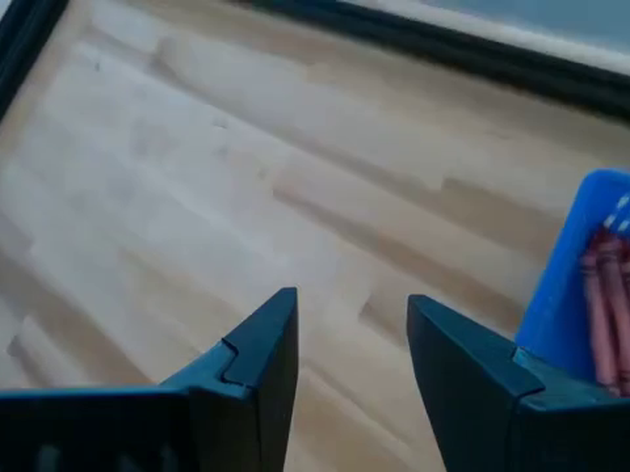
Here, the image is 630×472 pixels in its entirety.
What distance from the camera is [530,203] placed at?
0.259 meters

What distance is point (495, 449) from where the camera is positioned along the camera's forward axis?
0.212 feet

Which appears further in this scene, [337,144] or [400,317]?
[337,144]

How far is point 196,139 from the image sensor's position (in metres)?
0.386

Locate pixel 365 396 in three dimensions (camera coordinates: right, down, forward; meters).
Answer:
(0.033, 0.104, 0.275)

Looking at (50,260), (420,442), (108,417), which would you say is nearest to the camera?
(108,417)

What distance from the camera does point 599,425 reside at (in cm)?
4.4

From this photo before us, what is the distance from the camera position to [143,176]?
0.403 metres

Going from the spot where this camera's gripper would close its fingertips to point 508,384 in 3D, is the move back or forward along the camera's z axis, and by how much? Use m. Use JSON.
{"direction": "back", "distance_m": 0.047}

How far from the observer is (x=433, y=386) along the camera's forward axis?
8.8 centimetres

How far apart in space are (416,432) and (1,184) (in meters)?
0.517

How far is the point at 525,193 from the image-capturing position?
262 millimetres

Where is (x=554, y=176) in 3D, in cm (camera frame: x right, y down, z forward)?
(14.7, -3.7, 25.7)

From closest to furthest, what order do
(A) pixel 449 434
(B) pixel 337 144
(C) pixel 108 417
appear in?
(C) pixel 108 417 < (A) pixel 449 434 < (B) pixel 337 144

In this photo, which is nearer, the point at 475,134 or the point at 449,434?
the point at 449,434

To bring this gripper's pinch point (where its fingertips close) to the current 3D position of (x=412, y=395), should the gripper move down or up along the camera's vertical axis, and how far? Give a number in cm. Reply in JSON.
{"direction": "down", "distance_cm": 8.1}

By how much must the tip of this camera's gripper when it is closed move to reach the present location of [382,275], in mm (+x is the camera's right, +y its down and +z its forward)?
(33, 9, 179)

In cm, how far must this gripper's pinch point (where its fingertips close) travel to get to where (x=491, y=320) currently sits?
17.6

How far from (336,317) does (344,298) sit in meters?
0.015

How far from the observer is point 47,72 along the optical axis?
50.8cm

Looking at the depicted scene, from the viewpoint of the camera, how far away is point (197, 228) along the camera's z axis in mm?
362

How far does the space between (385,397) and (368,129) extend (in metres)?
0.189

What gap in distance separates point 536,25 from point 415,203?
0.143m

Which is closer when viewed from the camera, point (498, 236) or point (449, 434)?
point (449, 434)

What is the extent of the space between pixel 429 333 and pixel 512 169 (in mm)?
215

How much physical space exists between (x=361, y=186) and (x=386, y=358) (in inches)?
4.74

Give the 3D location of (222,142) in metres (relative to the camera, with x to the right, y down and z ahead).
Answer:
(-0.080, -0.082, 0.373)
